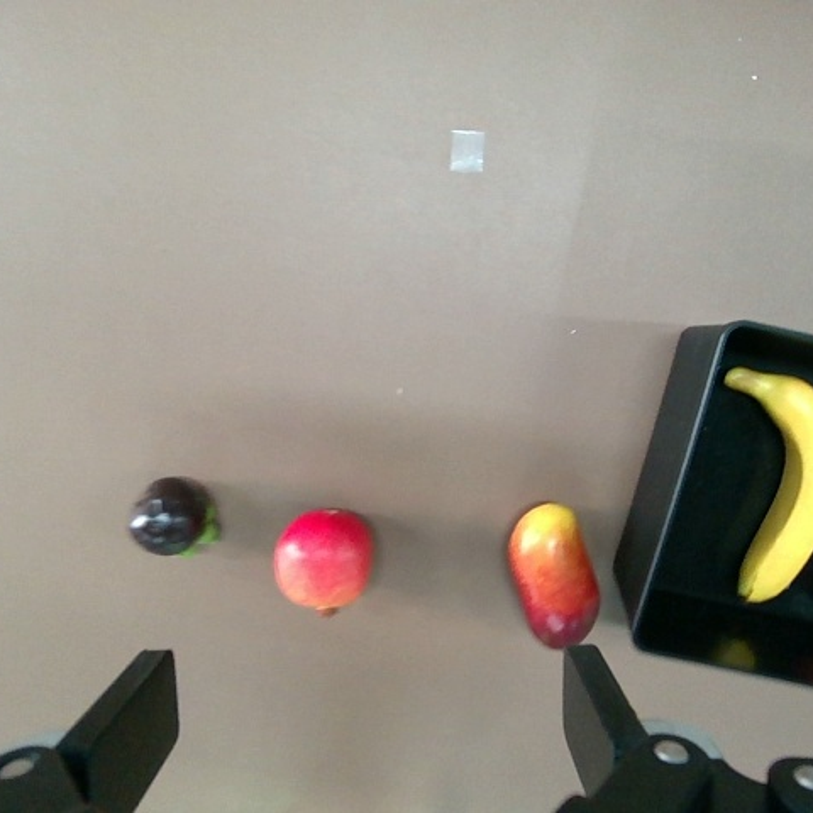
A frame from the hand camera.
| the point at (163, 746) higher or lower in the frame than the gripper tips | lower |
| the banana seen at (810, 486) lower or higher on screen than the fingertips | higher |
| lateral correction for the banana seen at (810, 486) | right |
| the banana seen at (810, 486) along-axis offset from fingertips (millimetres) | 325 |
